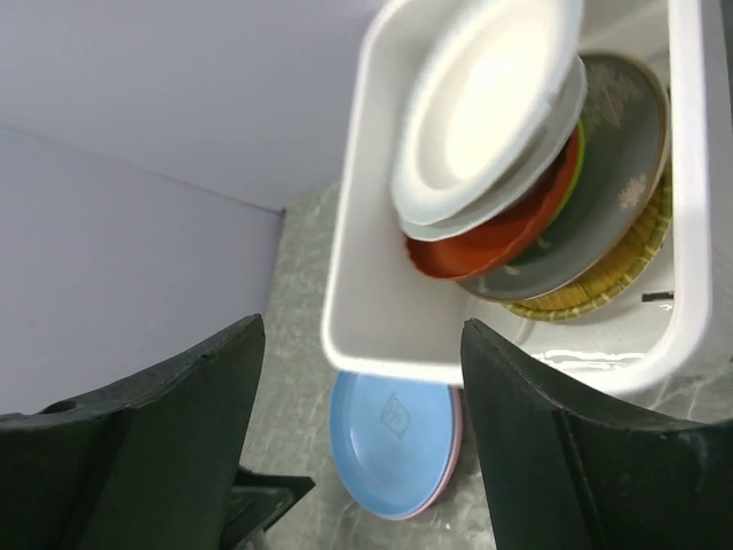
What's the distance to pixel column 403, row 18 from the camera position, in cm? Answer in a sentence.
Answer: Pixel column 403, row 18 sits 42.8 centimetres from the camera.
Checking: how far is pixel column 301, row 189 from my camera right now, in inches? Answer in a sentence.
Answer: Pixel column 301, row 189 has a depth from the camera of 33.6 inches.
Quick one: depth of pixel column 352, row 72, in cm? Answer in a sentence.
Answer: From the lens, pixel column 352, row 72 is about 53.0 centimetres away.
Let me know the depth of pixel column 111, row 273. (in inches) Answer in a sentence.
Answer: The distance between the lens and pixel column 111, row 273 is 30.2 inches.
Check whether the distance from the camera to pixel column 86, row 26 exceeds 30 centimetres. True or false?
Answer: true
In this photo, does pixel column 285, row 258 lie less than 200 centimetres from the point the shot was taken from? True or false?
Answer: true
